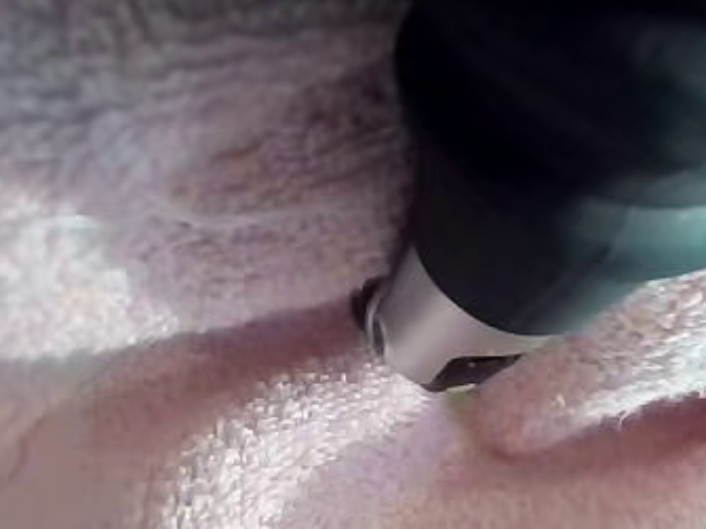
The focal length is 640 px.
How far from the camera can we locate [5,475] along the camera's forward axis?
0.117 meters

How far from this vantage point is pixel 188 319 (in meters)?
0.094

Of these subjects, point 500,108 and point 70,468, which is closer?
point 500,108

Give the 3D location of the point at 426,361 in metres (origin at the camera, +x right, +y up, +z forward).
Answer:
(0.010, -0.013, 0.083)

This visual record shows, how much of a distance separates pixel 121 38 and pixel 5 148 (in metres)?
0.020

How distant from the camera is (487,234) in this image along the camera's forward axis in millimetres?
70

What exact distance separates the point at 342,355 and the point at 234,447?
0.069 ft

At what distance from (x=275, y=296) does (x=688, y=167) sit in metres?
0.054

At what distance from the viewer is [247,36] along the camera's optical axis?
80mm

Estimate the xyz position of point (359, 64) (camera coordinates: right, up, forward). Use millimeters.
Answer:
(1, 25, 78)

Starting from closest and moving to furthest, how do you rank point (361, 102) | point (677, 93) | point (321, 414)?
1. point (677, 93)
2. point (361, 102)
3. point (321, 414)

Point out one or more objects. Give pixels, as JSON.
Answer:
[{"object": "towel", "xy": [163, 525]}]

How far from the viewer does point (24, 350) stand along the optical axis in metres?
0.106

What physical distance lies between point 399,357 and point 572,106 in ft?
0.134

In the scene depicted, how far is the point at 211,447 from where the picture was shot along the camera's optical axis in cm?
10.0

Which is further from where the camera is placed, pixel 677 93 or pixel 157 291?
pixel 157 291

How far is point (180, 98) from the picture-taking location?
83mm

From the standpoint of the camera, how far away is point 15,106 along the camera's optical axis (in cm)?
8.3
